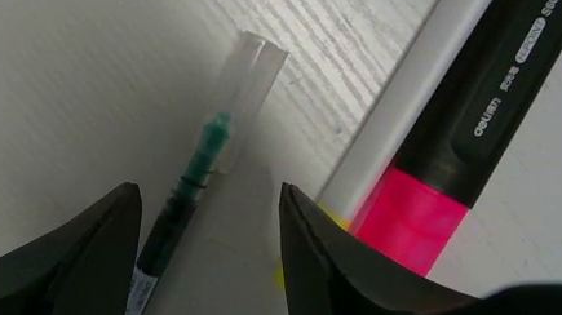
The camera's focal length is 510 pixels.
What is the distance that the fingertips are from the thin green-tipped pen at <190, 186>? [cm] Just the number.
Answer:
1.3
